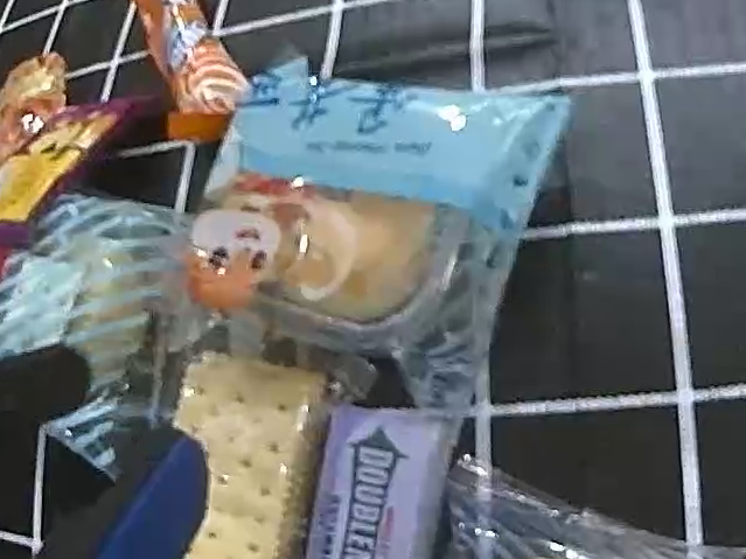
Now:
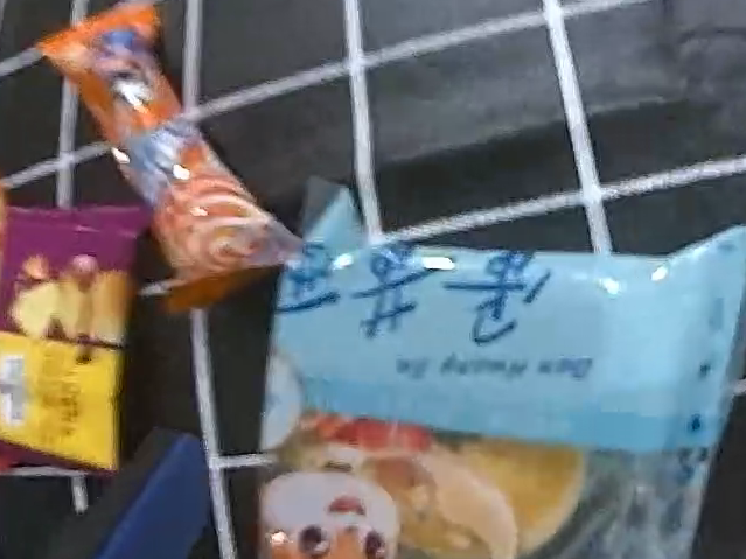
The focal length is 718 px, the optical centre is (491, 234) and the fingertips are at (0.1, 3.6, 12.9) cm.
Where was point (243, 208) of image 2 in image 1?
[234, 76]
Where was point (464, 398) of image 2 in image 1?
[344, 166]
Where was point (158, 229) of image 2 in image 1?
[174, 86]
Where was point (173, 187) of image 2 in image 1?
[191, 57]
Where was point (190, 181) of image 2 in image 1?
[203, 55]
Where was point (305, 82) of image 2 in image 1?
[299, 17]
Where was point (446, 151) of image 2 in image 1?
[385, 62]
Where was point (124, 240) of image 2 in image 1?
[146, 113]
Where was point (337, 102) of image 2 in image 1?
[319, 31]
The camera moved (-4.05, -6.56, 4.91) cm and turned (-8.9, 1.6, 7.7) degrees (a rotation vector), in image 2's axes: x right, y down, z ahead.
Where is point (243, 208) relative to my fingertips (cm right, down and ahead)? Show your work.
Same point in image 1: (234, 76)
Lens distortion: significant, but it mostly cancels in the depth
With the camera's turn undone = (234, 76) rotated by (8.9, -1.6, -7.7) degrees = (171, -8)
Shift in y = -8 - 208 = -216 px
Pixels from centre = -8 - 234 = -242 px
Depth = (focal length * move down - pixels from centre * move ahead) / shift = (718 * (-6.56) - (-242) * 4.91) / (-216) = (-4710.08 - (-1188.22)) / (-216) = -3521.86 / (-216) = 16.3 cm
Right of the camera ≈ -5.9 cm
Down from the camera ≈ -0.6 cm
From the fingertips = (right, down, depth) - fingertips = (-5.9, -0.6, 16.3) - (0.1, 3.6, 12.9) = (-6.0, -4.2, 3.4) cm
Would the fingertips close on that exact spot? no
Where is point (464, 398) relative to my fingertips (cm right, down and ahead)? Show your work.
Same point in image 1: (344, 166)
Lens distortion: small
With the camera's turn undone = (344, 166) rotated by (8.9, -1.6, -7.7) degrees = (303, 73)
Shift in y = 73 - 398 = -325 px
Pixels from centre = 73 - 234 = -161 px
Depth = (focal length * move down - pixels from centre * move ahead) / shift = (718 * (-6.56) - (-161) * 4.91) / (-325) = (-4710.08 - (-790.51)) / (-325) = -3919.57 / (-325) = 12.1 cm
Right of the camera = (x - centre x) * depth / focal length = (464 - 491) * 12.1 / 718 = -0.5 cm
Down from the camera = (y - centre y) * depth / focal length = (398 - 234) * 12.1 / 718 = 2.8 cm
From the fingertips = (right, down, depth) - fingertips = (-0.5, 2.8, 12.1) - (0.1, 3.6, 12.9) = (-0.6, -0.8, -0.8) cm
Would the fingertips close on that exact spot? maybe
